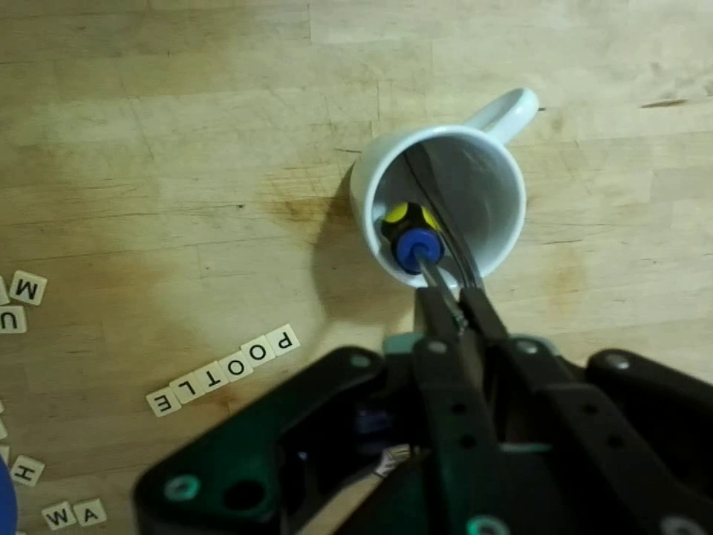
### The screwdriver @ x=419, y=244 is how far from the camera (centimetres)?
Approximately 26.5 centimetres

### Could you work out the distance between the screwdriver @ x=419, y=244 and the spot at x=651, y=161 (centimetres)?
Approximately 21.6 centimetres

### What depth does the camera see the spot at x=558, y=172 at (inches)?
Approximately 14.7 inches

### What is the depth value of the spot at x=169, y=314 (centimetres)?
Approximately 36.5 centimetres

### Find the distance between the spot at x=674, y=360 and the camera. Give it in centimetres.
Approximately 42.7 centimetres

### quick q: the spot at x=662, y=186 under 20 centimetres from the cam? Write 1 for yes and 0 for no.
0

